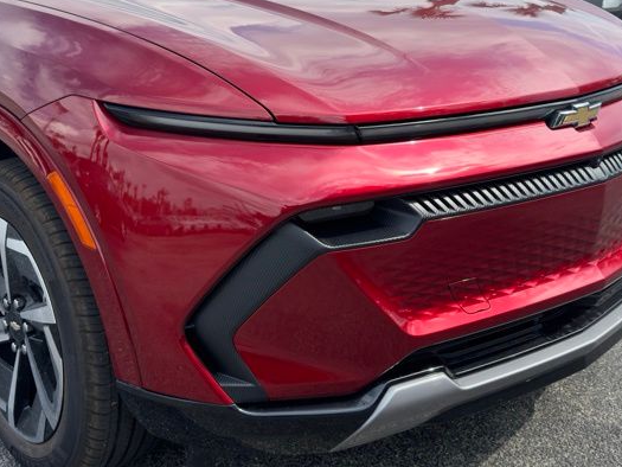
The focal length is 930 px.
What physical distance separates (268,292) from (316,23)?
74 cm

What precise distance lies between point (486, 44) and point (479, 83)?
21cm

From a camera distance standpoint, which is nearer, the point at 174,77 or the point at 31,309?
the point at 174,77

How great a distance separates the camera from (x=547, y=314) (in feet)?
6.84

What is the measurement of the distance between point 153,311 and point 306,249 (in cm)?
34

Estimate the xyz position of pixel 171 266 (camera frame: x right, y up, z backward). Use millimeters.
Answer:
(-262, -61, -1739)

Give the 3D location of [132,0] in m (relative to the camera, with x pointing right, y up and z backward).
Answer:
(-0.44, 0.57, -2.21)

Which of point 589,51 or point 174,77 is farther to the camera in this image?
point 589,51

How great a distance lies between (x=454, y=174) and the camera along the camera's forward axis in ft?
5.81

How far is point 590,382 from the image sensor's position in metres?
2.88

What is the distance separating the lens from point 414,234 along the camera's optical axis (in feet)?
5.69

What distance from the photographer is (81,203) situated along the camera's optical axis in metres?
1.84

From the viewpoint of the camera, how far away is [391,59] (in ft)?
6.35

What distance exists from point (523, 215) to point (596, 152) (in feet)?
0.86

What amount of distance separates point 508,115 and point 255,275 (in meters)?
0.63

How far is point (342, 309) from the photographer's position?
1.73 metres

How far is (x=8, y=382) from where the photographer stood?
7.67 feet

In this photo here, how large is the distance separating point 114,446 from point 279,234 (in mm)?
718

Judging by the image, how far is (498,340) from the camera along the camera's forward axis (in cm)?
200

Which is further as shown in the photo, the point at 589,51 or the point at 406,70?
the point at 589,51

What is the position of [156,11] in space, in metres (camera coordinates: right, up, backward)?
(-0.36, 0.51, -2.10)
